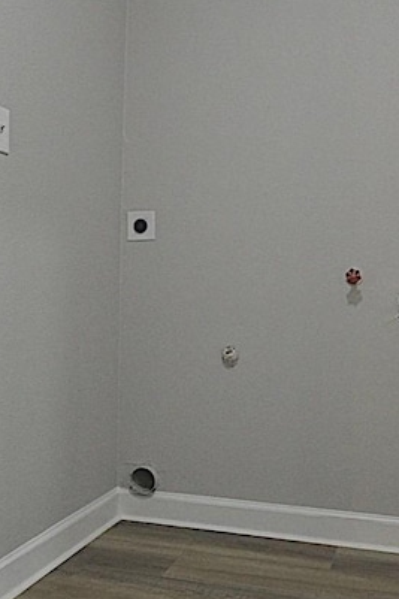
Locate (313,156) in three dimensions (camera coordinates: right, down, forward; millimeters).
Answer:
(415, -526, 2920)

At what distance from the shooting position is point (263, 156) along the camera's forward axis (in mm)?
2974

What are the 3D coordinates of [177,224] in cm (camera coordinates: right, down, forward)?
(-9, -29, 308)

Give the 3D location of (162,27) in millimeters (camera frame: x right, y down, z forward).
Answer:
(-145, -1056, 3077)

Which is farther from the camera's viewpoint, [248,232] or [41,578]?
[248,232]

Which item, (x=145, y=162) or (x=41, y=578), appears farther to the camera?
(x=145, y=162)

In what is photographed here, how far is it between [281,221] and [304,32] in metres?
0.70

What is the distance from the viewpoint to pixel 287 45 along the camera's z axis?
116 inches

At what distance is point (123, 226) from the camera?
315 centimetres

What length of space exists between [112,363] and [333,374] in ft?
2.73

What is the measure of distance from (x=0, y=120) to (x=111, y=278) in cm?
96

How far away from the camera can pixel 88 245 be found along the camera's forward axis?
2860 mm

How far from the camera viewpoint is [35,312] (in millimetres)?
2481

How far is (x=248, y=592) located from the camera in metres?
2.42

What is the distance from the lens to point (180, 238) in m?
3.08

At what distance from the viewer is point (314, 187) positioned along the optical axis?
9.58 ft

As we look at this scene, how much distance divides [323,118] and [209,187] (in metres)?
0.49

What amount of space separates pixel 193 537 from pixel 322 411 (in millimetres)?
642

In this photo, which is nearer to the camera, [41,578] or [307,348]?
[41,578]

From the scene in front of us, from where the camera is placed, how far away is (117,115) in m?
3.06

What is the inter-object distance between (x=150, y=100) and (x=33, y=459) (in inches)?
56.4
